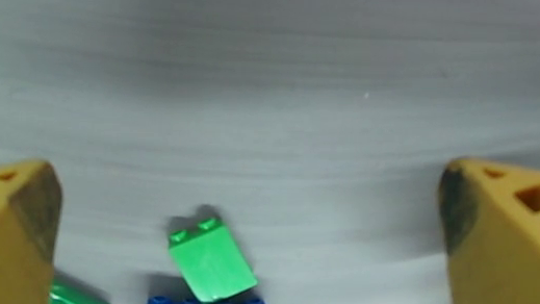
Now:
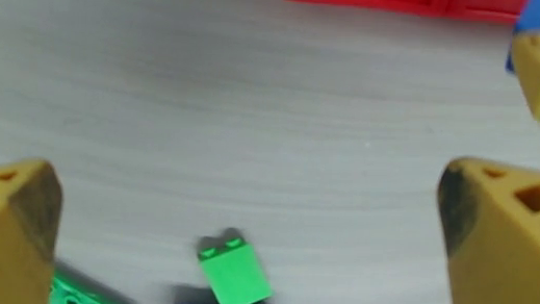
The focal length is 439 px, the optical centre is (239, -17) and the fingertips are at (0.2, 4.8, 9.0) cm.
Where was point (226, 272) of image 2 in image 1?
[199, 259]
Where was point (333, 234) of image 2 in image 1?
[327, 207]
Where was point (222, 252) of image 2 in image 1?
[194, 236]
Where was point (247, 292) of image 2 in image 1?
[225, 282]
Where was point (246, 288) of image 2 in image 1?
[223, 278]
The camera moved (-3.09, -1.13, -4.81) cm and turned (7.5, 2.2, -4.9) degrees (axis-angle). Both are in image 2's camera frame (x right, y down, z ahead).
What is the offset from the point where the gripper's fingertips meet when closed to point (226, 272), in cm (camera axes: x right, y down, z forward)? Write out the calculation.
In image 1: (199, 259)
Lens distortion: too large to triangulate
Depth by eye ≈ 20.8 cm
Right of the camera ≈ -0.8 cm
Down from the camera ≈ 16.6 cm
Offset = (right, down, depth) - fingertips = (-0.8, 16.6, 20.8) - (0.2, 4.8, 9.0) = (-1.0, 11.8, 11.8) cm
Between the fingers? no
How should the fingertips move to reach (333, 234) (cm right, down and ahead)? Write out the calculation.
In image 1: (327, 207)
Lens distortion: too large to triangulate
Depth by eye ≈ 24.2 cm
Right of the camera ≈ 6.1 cm
Down from the camera ≈ 16.3 cm
Offset = (right, down, depth) - fingertips = (6.1, 16.3, 24.2) - (0.2, 4.8, 9.0) = (5.9, 11.5, 15.2) cm
Between the fingers? no
